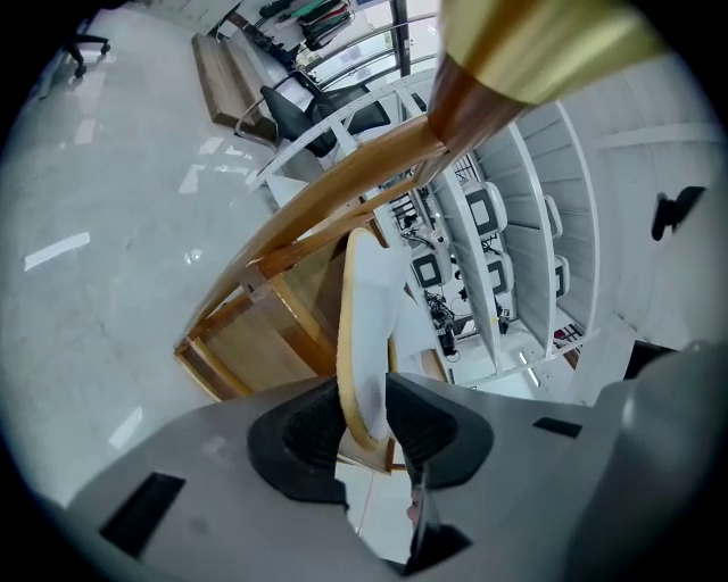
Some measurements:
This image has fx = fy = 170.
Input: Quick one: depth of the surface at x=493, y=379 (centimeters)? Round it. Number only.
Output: 106
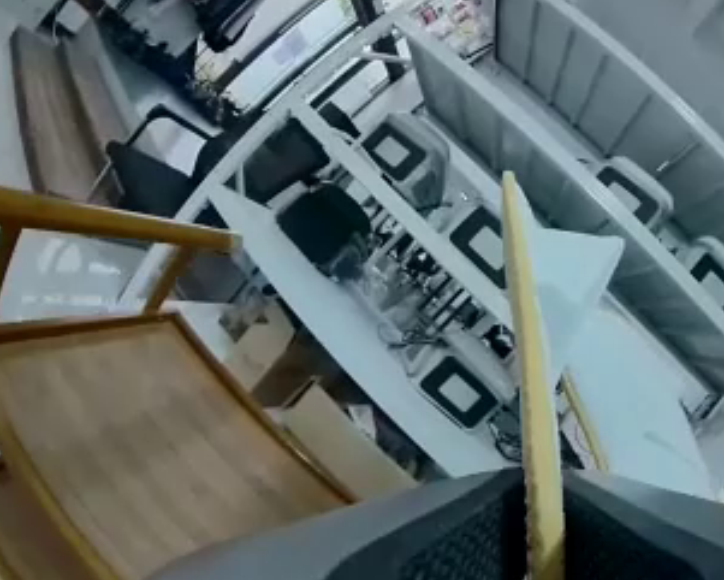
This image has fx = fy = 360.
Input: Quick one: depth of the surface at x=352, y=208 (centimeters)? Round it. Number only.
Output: 136
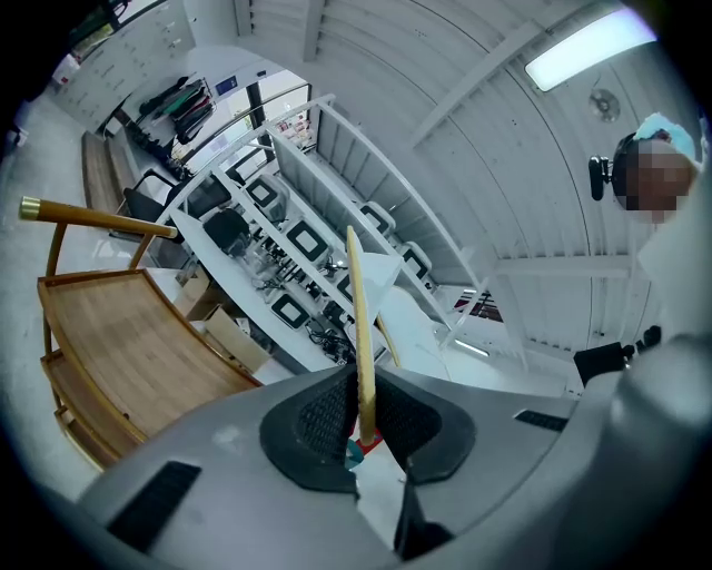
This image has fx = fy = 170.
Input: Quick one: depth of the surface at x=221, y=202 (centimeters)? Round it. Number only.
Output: 108
